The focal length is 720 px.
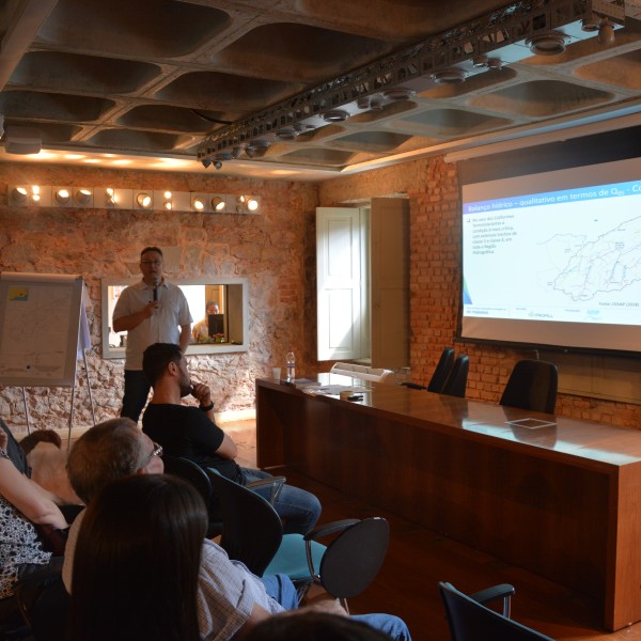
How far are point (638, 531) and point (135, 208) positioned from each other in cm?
636

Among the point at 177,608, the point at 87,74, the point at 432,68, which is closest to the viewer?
the point at 177,608

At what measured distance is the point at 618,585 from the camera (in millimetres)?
3191

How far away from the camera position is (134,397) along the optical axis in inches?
233

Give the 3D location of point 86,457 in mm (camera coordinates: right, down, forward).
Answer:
(-693, 406, 2139)

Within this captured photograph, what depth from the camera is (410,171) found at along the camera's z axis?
7844 millimetres

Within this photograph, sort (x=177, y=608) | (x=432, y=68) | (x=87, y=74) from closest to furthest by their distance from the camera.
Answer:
1. (x=177, y=608)
2. (x=432, y=68)
3. (x=87, y=74)

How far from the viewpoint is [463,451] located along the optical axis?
4.38 m

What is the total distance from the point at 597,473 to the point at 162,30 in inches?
137

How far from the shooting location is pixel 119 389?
8148 mm

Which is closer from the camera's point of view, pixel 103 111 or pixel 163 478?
pixel 163 478

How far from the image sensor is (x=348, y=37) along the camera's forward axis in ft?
15.3

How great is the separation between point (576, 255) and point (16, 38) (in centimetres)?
445

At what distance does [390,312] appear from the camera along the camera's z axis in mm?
7996

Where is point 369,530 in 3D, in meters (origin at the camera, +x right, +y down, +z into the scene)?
(0.18, 0.79, 2.73)

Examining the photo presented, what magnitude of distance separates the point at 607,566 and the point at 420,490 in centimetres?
162

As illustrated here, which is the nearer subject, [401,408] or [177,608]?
[177,608]

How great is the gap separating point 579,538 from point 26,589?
268 cm

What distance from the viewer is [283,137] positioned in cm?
583

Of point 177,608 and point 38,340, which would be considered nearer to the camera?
point 177,608

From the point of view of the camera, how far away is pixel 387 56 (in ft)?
14.5

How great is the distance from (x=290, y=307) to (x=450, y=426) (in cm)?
549

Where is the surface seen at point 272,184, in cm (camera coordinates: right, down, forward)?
(-59, -170, 903)
